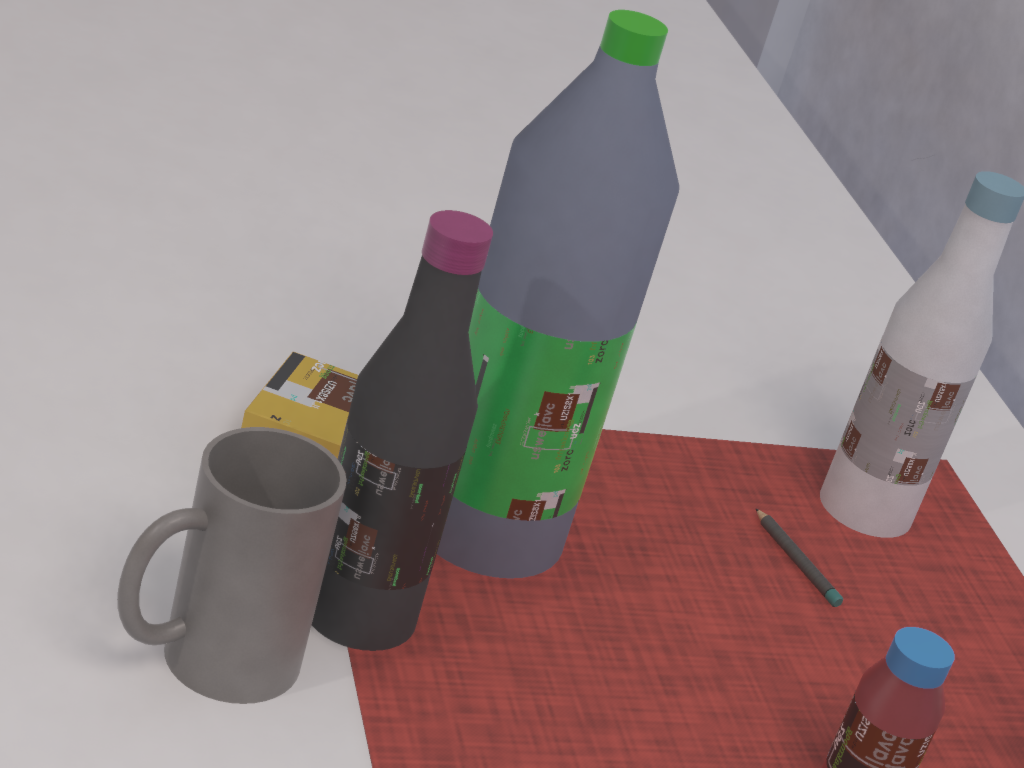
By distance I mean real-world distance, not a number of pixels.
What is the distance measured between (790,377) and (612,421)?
170 millimetres

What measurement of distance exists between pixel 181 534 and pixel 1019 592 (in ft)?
1.67

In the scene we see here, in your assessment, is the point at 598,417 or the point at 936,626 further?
the point at 936,626

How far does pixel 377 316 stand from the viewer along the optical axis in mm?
1277

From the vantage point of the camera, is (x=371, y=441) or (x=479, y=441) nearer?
(x=371, y=441)

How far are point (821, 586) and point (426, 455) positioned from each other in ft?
1.01

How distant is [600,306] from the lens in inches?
38.64

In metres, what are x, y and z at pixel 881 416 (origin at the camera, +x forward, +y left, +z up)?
(1.162, -0.220, -0.019)

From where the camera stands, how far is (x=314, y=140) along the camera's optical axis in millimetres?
1477

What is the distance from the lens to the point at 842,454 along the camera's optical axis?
1.19m

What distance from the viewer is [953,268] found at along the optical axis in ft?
3.68

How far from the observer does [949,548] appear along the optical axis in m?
1.21

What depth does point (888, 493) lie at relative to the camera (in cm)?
118.0

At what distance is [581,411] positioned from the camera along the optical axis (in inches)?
40.11

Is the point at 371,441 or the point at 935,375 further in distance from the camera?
the point at 935,375

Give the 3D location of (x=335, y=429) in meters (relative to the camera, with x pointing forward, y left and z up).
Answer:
(1.103, 0.100, -0.026)

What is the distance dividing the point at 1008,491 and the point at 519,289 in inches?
18.12
